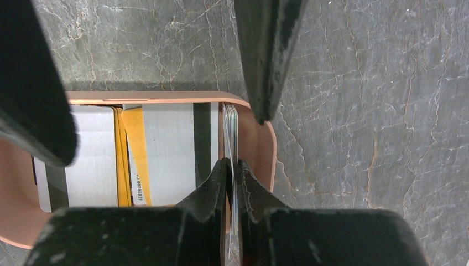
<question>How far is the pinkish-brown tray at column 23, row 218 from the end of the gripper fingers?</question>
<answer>15.5 cm.</answer>
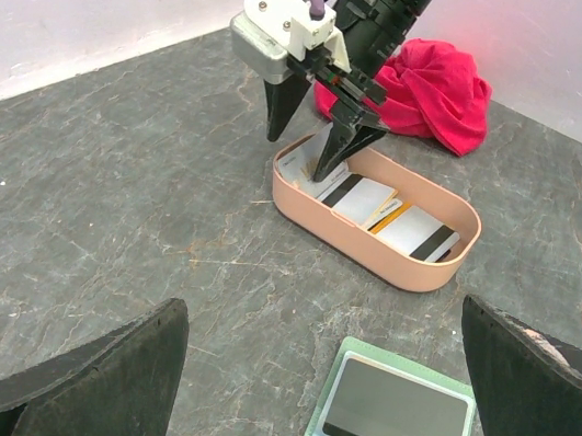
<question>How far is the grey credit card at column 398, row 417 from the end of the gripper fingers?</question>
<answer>18.7 cm.</answer>
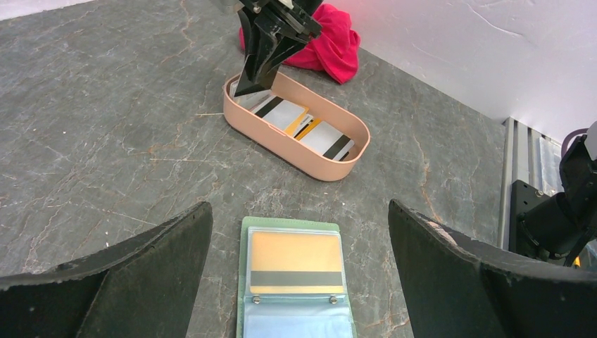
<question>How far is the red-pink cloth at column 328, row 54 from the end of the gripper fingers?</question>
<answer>39.7 cm.</answer>
